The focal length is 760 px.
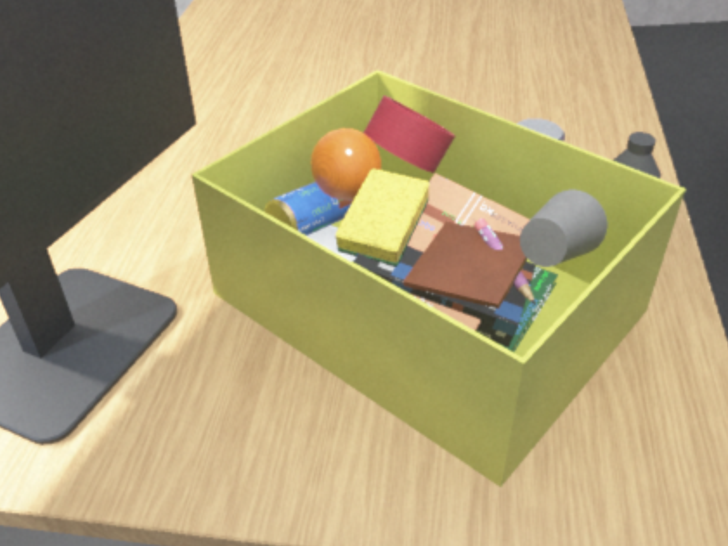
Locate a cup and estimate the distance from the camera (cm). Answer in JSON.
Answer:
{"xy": [564, 229], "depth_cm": 69.0}

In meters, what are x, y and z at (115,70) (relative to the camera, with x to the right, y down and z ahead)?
(-0.256, -0.209, 0.781)

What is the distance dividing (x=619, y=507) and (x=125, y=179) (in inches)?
23.81

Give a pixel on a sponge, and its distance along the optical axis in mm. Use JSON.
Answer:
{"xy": [383, 217], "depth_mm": 773}

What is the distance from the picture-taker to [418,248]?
2.594 ft

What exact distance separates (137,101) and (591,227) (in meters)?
0.495

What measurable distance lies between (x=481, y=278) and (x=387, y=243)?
97mm

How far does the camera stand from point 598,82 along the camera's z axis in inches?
50.29

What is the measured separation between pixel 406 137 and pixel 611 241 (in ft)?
0.836

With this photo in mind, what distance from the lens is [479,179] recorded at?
3.063 ft

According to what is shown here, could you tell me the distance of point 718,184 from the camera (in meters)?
2.242

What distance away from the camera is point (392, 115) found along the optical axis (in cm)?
83.6

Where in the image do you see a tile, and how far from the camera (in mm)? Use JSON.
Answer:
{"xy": [468, 266], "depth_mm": 744}

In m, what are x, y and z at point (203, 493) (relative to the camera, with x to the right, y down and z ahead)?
(-0.147, 0.201, 0.705)

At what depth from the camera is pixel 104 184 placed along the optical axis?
0.816 m

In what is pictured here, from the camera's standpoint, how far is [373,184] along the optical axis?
80.4 centimetres

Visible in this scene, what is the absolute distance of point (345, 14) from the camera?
1.497m
